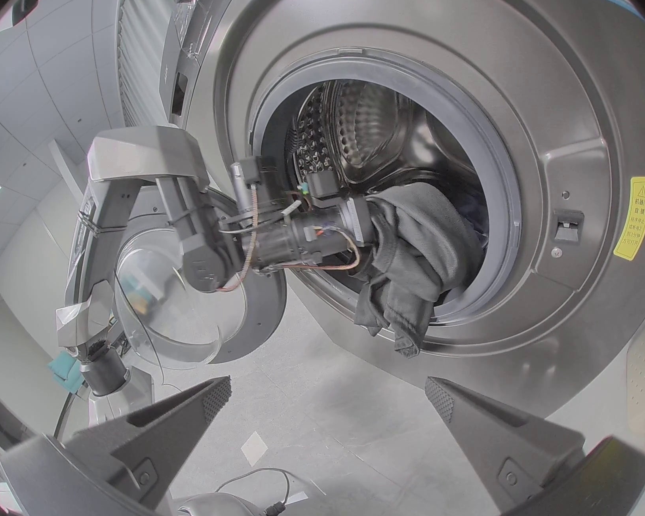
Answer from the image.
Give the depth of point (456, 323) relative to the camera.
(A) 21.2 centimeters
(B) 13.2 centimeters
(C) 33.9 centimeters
(A) 21.2 centimeters
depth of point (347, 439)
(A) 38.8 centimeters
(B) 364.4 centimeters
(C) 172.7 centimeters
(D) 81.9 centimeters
(A) 38.8 centimeters
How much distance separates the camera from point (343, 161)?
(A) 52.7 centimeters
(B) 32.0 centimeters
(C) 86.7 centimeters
(A) 52.7 centimeters
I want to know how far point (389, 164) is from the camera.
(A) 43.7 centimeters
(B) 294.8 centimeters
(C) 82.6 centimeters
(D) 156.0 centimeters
(A) 43.7 centimeters
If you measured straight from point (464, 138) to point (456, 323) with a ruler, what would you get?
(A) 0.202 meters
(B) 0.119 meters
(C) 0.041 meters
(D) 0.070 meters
(A) 0.202 meters
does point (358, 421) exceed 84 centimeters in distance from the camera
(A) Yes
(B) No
(B) No
